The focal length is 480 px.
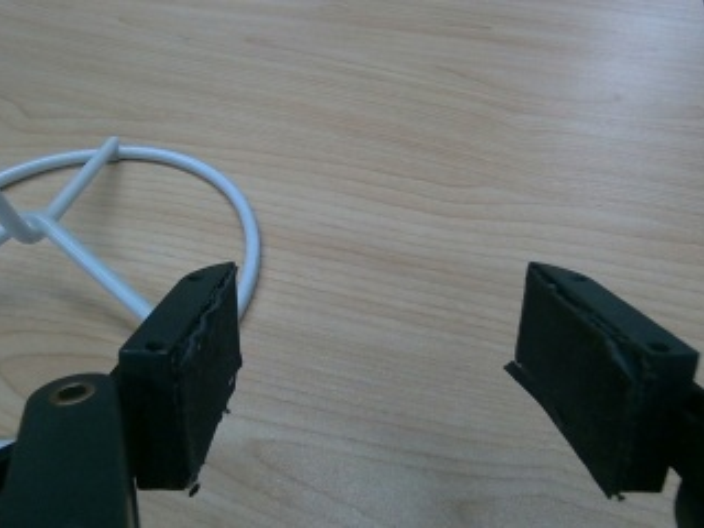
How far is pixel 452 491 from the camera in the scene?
0.435 feet

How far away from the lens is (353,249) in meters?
0.19

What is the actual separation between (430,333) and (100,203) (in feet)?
0.47

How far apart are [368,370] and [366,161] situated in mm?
103

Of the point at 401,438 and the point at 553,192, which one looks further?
the point at 553,192

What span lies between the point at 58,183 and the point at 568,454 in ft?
0.72

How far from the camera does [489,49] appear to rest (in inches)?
11.24

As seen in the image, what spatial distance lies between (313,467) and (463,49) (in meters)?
0.25

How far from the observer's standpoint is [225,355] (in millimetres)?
89

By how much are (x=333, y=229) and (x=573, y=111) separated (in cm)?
14.9

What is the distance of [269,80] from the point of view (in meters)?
0.26

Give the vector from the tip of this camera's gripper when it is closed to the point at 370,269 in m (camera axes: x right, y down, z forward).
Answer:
(0.001, -0.004, 0.067)

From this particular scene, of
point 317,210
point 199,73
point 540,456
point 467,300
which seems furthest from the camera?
point 199,73

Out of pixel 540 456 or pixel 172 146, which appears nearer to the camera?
pixel 540 456

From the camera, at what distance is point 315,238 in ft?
0.62

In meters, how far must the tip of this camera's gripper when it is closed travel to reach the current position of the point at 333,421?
0.05

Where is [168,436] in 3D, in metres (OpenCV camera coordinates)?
(-0.027, 0.025, 0.068)

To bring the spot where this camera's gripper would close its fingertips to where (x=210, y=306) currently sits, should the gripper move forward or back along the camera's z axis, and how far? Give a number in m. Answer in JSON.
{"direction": "back", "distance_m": 0.032}

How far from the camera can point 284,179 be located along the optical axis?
0.685 ft

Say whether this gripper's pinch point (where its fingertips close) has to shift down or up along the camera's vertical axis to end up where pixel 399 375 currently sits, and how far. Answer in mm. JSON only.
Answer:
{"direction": "down", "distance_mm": 29}

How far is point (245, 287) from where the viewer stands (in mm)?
168

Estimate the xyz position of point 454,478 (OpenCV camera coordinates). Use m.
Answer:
(0.029, 0.060, 0.135)

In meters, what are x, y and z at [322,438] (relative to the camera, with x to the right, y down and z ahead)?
(-0.009, 0.051, 0.140)

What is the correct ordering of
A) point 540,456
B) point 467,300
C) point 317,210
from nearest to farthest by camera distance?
point 540,456
point 467,300
point 317,210

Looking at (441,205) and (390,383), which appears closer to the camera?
(390,383)

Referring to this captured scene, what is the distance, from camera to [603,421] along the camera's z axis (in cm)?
7.5

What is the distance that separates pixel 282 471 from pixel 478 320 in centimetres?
8.2
